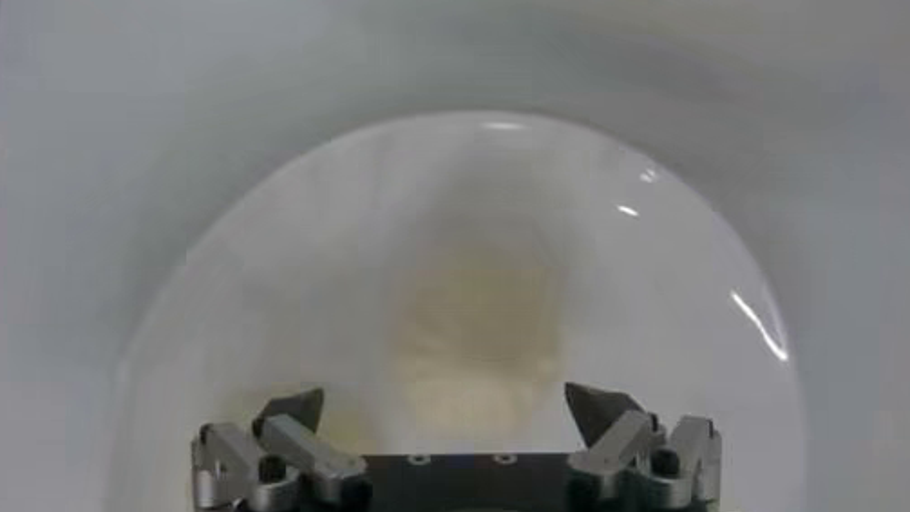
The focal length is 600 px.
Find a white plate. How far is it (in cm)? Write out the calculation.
Pixel: (507, 201)
Opposite edges: (131, 348), (787, 348)
Span in the image = 787 − 131 = 656 px
Physical span ≈ 29.4 cm
Depth = focal length × physical span / span in the image = 600 × 29.4 / 656 = 26.9 cm
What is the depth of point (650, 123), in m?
0.280
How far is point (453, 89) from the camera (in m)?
0.267
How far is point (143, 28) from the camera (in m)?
0.247
